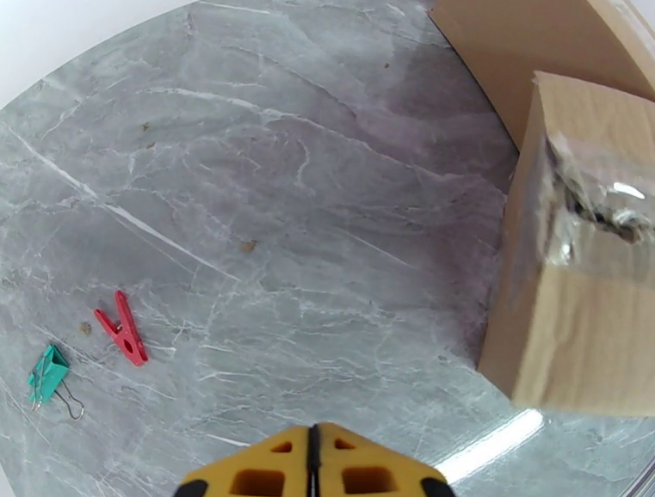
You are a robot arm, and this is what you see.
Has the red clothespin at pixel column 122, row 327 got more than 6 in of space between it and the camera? Yes
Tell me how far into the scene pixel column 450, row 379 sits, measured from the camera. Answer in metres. 0.239 m
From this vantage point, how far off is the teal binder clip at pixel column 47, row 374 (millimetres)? 208 mm
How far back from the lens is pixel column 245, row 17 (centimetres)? 30.0 cm
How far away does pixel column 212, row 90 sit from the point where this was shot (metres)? 0.278 m
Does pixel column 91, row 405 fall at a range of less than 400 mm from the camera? Yes
